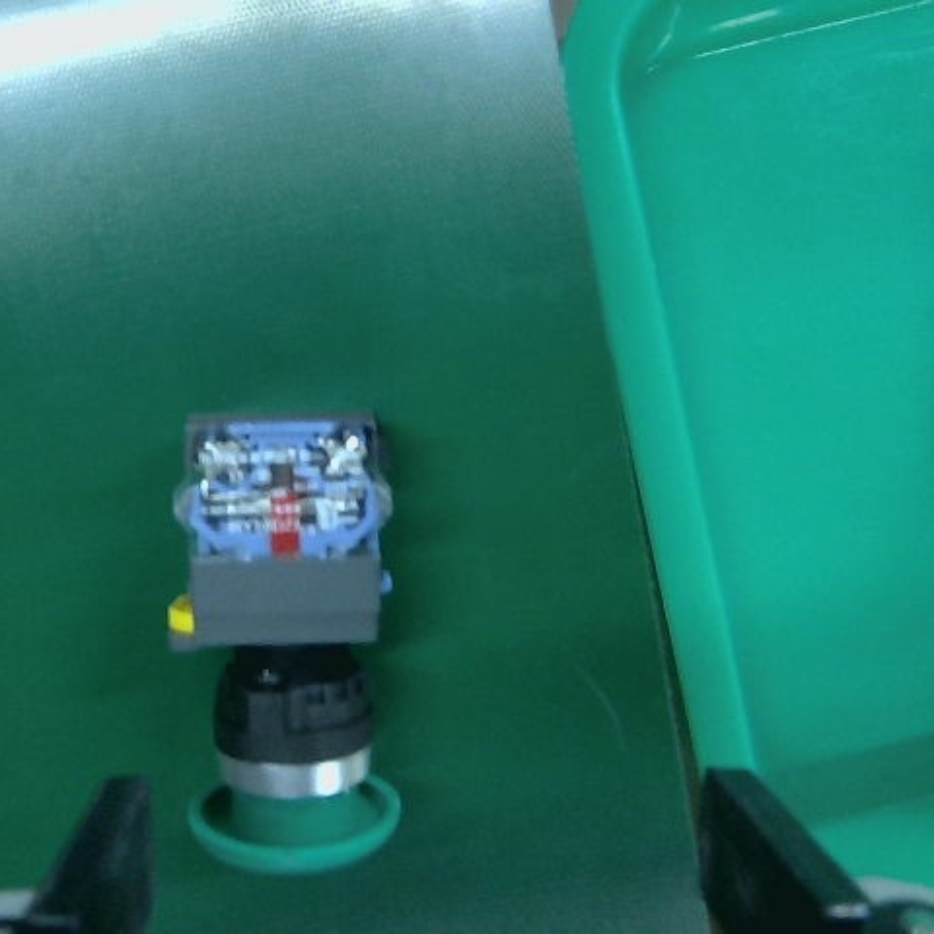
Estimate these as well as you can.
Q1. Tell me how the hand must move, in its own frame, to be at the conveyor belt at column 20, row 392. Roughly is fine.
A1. left by 3 in / up by 3 in / forward by 1 in

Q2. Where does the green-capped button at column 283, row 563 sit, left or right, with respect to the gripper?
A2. left

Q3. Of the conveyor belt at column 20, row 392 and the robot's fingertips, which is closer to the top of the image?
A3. the conveyor belt at column 20, row 392

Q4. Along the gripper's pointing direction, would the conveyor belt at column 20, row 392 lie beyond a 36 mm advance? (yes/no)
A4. no

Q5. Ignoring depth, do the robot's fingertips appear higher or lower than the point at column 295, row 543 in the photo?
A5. lower

